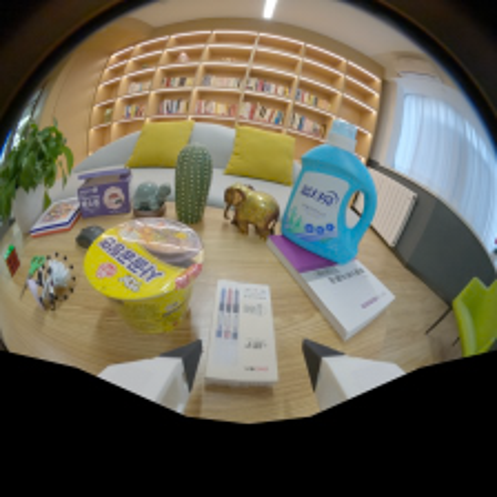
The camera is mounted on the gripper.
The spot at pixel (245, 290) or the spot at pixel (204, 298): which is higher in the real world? spot at pixel (245, 290)
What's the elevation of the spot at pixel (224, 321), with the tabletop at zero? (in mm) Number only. 25
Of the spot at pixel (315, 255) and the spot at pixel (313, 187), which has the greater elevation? spot at pixel (313, 187)
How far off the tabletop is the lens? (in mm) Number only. 223
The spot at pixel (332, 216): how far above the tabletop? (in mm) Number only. 110
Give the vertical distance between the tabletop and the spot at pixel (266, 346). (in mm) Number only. 25
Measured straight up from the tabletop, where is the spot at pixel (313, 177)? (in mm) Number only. 166
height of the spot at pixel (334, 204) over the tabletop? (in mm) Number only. 132
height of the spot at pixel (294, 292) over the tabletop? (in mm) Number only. 0
